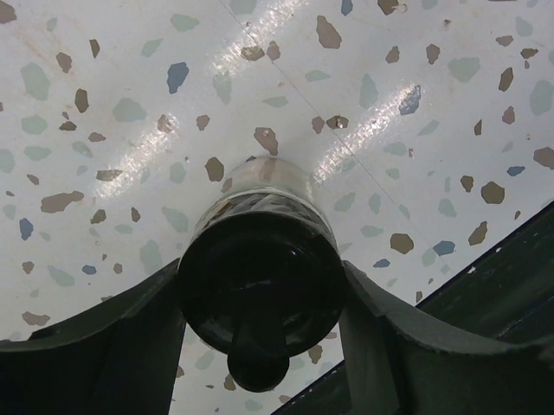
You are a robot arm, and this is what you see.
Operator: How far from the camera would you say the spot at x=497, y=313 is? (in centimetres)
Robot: 25.9 cm
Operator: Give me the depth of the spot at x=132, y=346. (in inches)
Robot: 3.3 in
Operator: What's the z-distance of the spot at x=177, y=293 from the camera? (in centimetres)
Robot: 12.1 cm
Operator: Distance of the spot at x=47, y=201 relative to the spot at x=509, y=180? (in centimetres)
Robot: 31.6 cm
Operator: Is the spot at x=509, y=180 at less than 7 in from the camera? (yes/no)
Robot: no
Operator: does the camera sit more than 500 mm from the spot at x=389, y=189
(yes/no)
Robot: no
